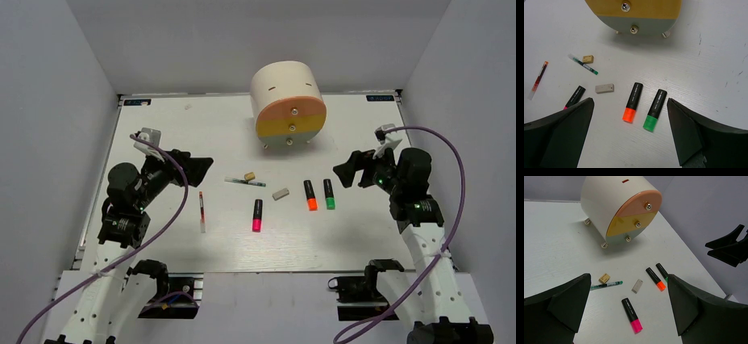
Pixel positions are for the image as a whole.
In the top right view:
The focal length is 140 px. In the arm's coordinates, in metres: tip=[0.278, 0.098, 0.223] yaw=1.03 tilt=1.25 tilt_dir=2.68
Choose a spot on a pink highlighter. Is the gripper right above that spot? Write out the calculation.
Pink highlighter: pixel (576, 95)
Where the gripper would land: (653, 120)
Error right in the picture ≈ -0.225 m
Error up in the picture ≈ 0.077 m
Picture right, in the arm's axes = (cos(yaw), sin(yaw)) = (cos(1.03), sin(1.03)) = (0.515, 0.857)
Picture up, in the arm's axes = (-sin(yaw), cos(yaw)) = (-0.857, 0.515)
Move = error right × picture right + error up × picture up = -0.225 × (0.515, 0.857) + 0.077 × (-0.857, 0.515) = (-0.182, -0.153) m
Goal = tip + move = (0.278, 0.098) + (-0.182, -0.153) = (0.096, -0.055) m
Length of the move = √((-0.182)² + (-0.153)²) = 0.238 m
Lined up (within 0.02 m)? 0.238 ≥ 0.02, so no
